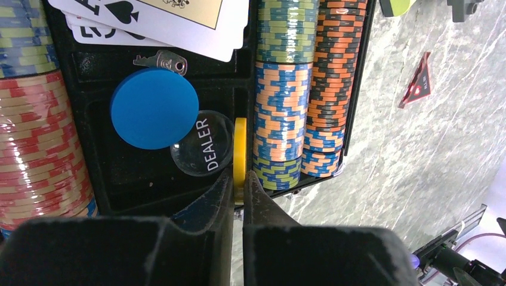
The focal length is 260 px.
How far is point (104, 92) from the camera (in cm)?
13.3
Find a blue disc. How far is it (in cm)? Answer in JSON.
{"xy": [155, 99], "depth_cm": 14.4}
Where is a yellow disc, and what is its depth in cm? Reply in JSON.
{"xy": [239, 131], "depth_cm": 13.0}
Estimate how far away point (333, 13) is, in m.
0.17
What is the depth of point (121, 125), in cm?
14.1
